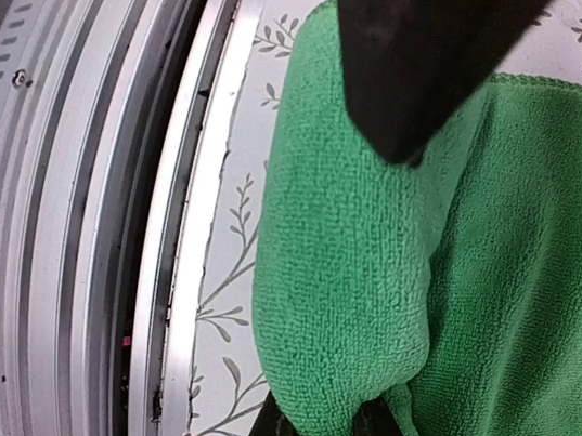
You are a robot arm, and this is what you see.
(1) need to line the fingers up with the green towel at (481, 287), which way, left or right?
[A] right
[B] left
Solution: A
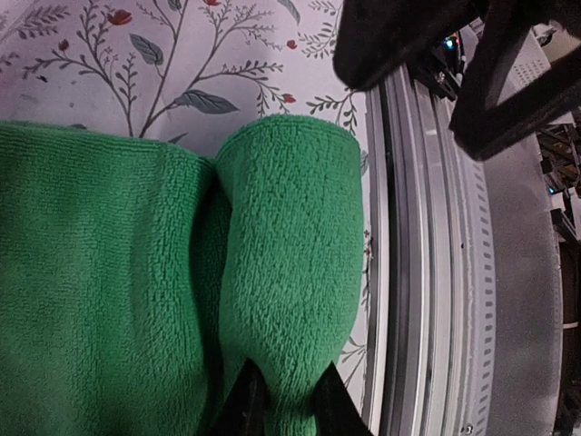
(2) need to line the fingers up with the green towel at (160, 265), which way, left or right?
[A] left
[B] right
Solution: A
